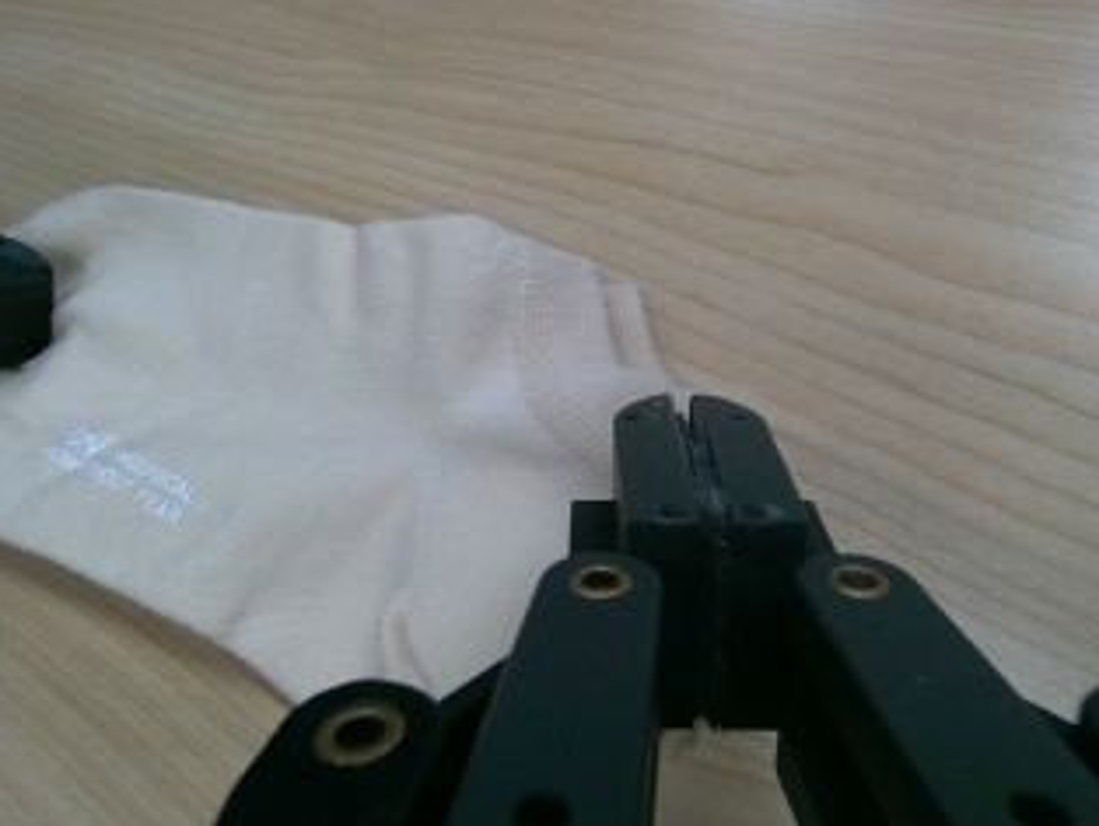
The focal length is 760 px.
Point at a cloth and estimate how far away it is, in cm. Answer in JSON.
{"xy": [295, 446], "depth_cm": 13.3}
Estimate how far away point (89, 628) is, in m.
0.138
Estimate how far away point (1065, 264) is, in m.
0.148
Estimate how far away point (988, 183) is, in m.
0.163
